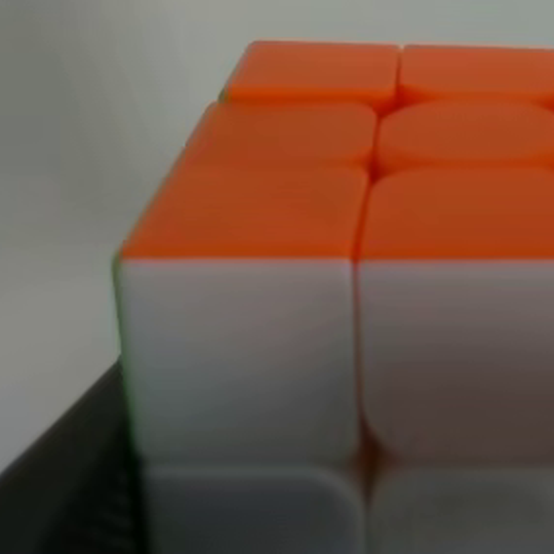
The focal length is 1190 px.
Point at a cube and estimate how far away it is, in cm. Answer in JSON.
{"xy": [480, 258], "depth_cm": 8.2}
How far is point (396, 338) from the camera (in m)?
0.08
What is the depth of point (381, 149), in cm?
10.1
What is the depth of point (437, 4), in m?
0.25
